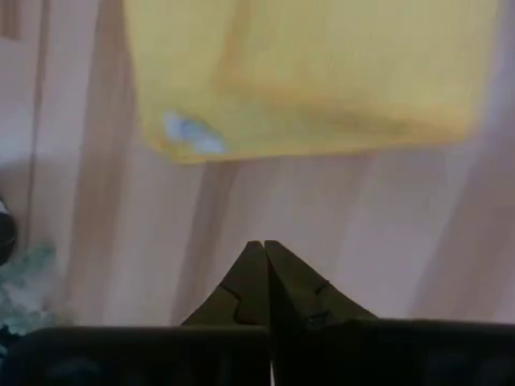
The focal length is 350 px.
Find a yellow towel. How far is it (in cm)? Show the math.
Position in the image: (285, 76)
Edges: (135, 80), (485, 80)
Size in the image = 485 - 135 = 350 px
Physical size ~ 18.1 cm
Depth = focal length * physical size / size in the image = 350 * 18.1 / 350 = 18.1 cm
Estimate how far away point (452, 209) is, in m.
0.170
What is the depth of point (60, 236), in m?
0.256
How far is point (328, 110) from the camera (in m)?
0.179
